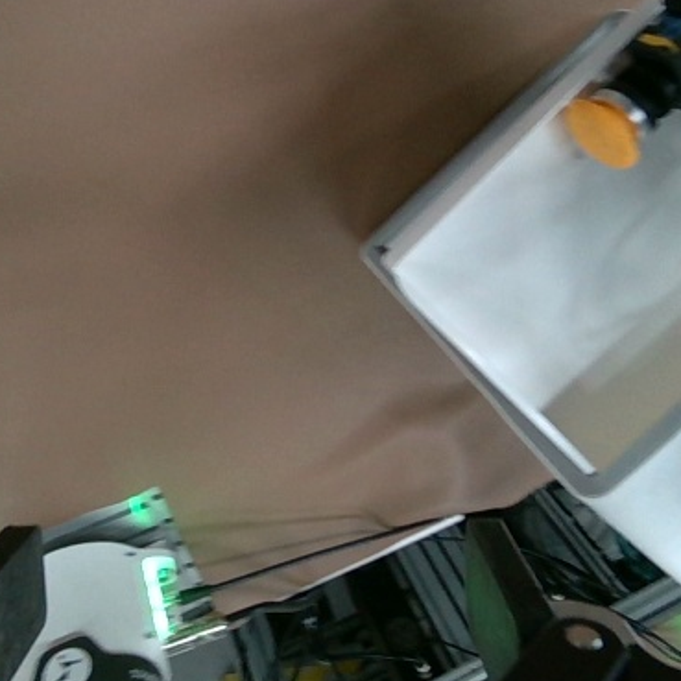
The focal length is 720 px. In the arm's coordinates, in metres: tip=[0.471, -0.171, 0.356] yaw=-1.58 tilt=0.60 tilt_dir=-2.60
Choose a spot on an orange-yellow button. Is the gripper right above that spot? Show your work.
Orange-yellow button: at (600, 126)
Spot straight below the gripper: (87, 68)
Offset right in the picture ~ 0.254 m
Offset up in the picture ~ -0.014 m
Picture right, in the arm's axes = (cos(yaw), sin(yaw)) = (cos(-1.58), sin(-1.58)) = (-0.009, -1.000)
Picture up, in the arm's axes = (-sin(yaw), cos(yaw)) = (1.000, -0.009)
Move = offset right * picture right + offset up * picture up = 0.254 * (-0.009, -1.000) + (-0.014) * (1.000, -0.009) = (-0.016, -0.254) m
Target = tip + move = (0.471, -0.171) + (-0.016, -0.254) = (0.455, -0.425) m
Distance to move = sqrt((-0.016)**2 + (-0.254)**2) = 0.255 m
Lined up (within 0.02 m)? 0.255 >= 0.02, so no
